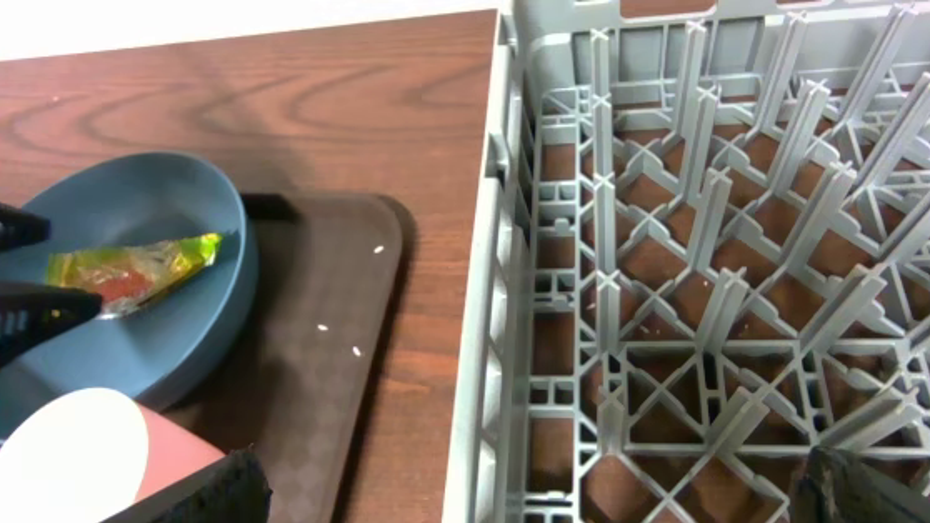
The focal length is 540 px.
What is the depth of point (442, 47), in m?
0.457
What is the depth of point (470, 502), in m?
0.191
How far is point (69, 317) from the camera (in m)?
0.282
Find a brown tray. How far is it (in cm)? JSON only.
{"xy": [279, 400], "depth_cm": 32.6}
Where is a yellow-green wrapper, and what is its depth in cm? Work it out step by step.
Pixel: (130, 273)
Edge pixels: (132, 246), (140, 308)
Span in pixels = sqrt((140 - 132)^2 + (308 - 246)^2) = 63 px
Physical span ≈ 4.2 cm
Depth = focal length * physical span / span in pixels = 540 * 4.2 / 63 = 36.0 cm
